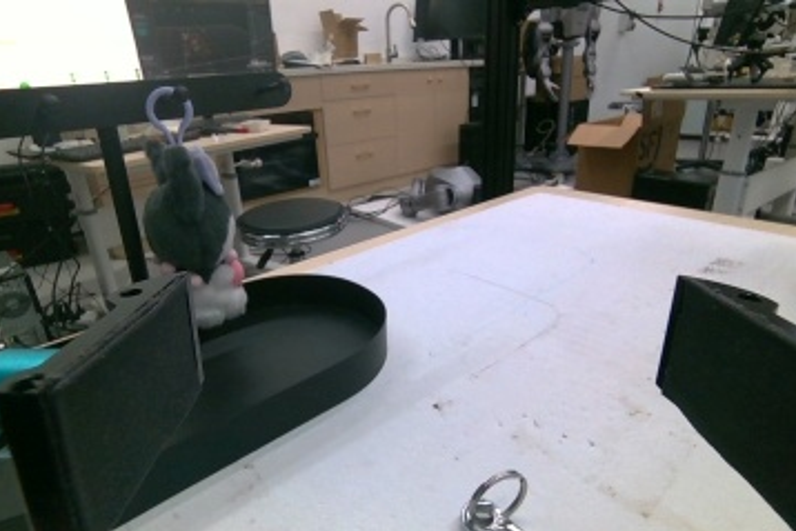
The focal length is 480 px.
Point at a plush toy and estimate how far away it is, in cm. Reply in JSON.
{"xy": [187, 216], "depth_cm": 30.3}
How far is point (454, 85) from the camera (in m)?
3.595
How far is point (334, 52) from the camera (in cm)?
316.8
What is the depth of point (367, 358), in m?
0.316
